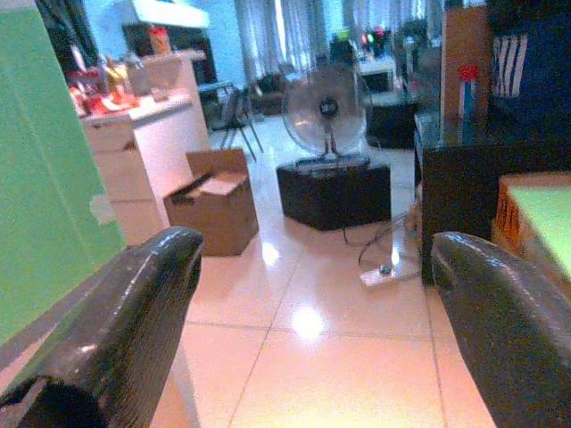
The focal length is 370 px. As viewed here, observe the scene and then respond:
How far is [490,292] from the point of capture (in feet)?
0.255

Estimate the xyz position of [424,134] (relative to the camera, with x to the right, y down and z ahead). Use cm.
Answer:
(44.5, -25.9, 119.1)

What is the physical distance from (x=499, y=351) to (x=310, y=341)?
3.386 feet

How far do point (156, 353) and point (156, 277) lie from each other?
0.015 metres

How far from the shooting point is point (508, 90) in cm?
116.4

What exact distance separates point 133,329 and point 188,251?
2.7cm

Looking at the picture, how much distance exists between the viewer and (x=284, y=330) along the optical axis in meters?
1.098

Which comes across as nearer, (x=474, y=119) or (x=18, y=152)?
(x=18, y=152)

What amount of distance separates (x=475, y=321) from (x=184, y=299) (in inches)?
2.67

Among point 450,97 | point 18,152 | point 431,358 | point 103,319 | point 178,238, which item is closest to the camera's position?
point 103,319

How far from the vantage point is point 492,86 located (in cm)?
125.0

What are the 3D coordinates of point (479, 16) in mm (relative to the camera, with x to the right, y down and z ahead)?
(624, -643, 1181)

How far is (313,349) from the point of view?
1.020 meters

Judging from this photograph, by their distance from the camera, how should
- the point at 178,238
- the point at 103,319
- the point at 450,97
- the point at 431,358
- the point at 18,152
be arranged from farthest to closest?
the point at 450,97 → the point at 431,358 → the point at 18,152 → the point at 178,238 → the point at 103,319

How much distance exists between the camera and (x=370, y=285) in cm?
124.2

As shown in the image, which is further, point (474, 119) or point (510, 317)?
point (474, 119)

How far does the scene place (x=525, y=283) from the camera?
6.9cm

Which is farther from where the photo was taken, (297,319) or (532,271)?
(297,319)

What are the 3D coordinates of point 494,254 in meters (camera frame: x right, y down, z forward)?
(0.044, 0.009, 0.077)

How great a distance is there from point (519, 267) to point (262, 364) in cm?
103.0

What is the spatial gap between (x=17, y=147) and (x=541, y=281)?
0.517 m

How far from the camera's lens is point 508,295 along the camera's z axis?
0.238 ft

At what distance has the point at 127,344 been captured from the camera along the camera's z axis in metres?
0.062
